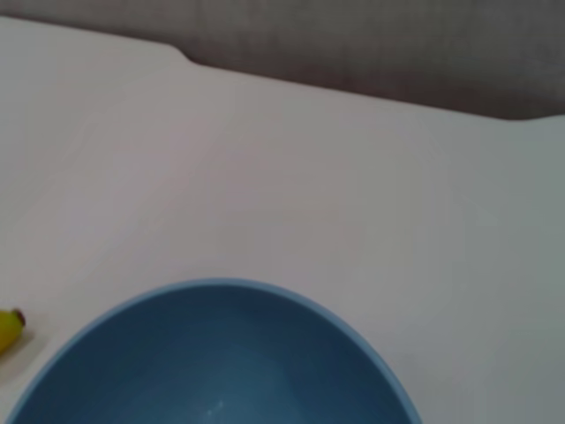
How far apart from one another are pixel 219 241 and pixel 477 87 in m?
0.27

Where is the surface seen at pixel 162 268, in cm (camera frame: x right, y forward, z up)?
(-8.8, 37.5, -3.8)

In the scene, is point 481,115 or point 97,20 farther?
point 97,20

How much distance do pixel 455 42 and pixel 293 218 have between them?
0.675 ft

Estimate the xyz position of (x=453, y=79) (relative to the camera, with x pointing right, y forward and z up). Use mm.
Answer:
(145, 475, 118)

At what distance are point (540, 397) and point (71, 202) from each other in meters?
0.36

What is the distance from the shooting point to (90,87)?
1.802ft

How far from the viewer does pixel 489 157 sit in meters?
0.42

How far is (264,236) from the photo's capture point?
38.7cm

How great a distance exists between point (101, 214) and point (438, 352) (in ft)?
0.88

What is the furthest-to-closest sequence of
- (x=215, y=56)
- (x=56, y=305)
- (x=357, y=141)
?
1. (x=215, y=56)
2. (x=357, y=141)
3. (x=56, y=305)

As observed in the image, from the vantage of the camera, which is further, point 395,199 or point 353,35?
point 353,35

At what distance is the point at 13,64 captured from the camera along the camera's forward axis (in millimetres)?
596

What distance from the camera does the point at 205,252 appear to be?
1.251 ft

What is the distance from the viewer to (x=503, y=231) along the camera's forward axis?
36.8 cm

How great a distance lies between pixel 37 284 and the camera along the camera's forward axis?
376 mm

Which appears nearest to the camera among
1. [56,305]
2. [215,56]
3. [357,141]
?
[56,305]

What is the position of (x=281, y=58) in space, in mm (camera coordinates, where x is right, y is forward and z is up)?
(-7, 534, 154)

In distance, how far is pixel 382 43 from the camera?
1.562 feet

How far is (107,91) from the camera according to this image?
1.775 feet

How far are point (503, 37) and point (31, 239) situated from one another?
399mm

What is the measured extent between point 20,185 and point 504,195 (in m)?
0.39
